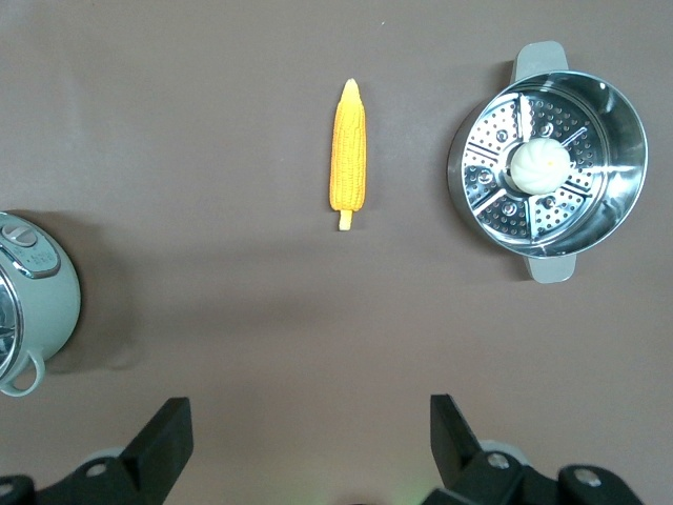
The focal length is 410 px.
What's the distance from my viewpoint to the steel steamer pot? Tell me briefly. If it isn't there, say "not visible". Depth: 53.3 cm.
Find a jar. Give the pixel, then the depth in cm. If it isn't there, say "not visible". not visible
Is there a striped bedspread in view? Nope.
Can you see the white bun? Yep.
From where this photo was taken, how far away is the spot at pixel <594, 386>? Tell me briefly. 65.0 cm, roughly.
